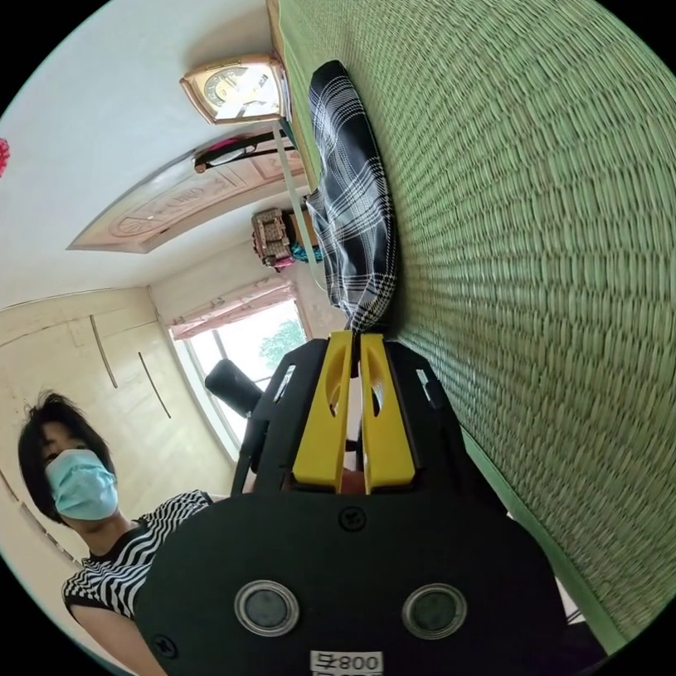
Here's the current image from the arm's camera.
Q1. Say the depth of the point at (525,444).
Options: 6 cm | 9 cm
A1. 6 cm

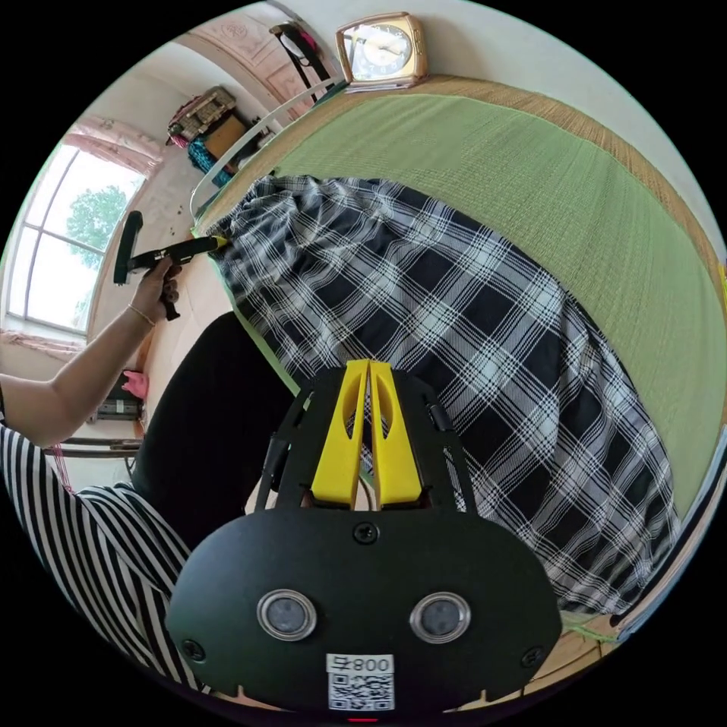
Q2. Say the depth of the point at (340,361).
Options: 62 cm | 11 cm | 35 cm | 20 cm
A2. 20 cm

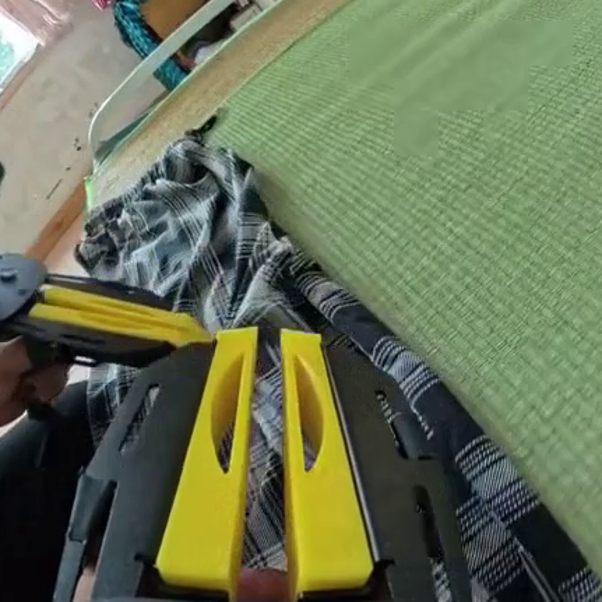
Q3. Say the depth of the point at (402,507).
Options: 3 cm | 4 cm | 7 cm
A3. 7 cm

